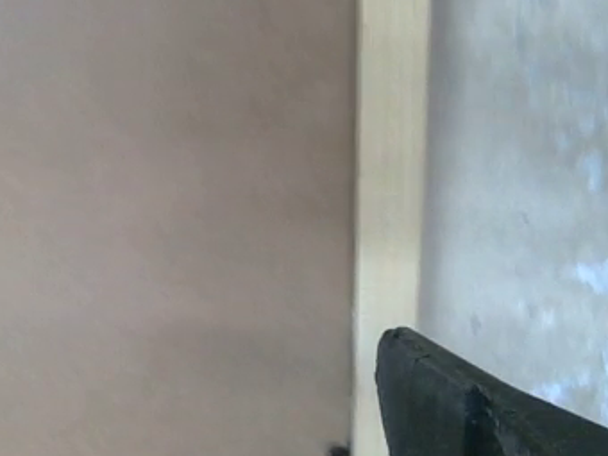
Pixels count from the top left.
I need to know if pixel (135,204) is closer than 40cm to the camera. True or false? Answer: True.
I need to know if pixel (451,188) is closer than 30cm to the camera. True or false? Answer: True.
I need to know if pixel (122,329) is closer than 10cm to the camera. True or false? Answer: False.
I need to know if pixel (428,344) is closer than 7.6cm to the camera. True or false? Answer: False.
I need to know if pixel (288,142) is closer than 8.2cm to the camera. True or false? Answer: False.
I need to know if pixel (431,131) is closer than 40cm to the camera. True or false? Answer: True.
